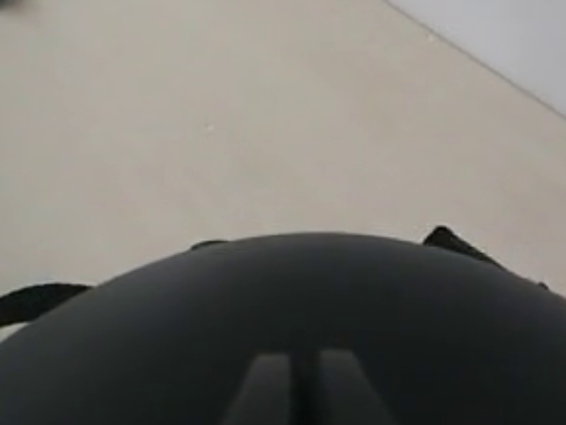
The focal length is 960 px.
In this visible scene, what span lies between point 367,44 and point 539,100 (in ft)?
0.515

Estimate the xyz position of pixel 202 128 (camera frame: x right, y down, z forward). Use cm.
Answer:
(-6.4, -6.7, 76.4)

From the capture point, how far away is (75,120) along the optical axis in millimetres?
787

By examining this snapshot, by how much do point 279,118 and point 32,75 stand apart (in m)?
0.229

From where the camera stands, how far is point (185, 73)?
31.99 inches

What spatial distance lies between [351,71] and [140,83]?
0.178 meters

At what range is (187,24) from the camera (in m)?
0.858

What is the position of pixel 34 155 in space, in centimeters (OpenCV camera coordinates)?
(-19.6, -4.5, 76.4)

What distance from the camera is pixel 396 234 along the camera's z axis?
66.8 cm

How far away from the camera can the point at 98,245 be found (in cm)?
69.4

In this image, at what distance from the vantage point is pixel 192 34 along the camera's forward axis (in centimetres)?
84.6

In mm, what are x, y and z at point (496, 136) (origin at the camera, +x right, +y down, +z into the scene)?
(160, -57, 718)

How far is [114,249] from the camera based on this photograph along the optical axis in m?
0.689

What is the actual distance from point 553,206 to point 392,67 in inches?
7.54

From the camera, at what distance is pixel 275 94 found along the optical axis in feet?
2.559

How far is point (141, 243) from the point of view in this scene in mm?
690
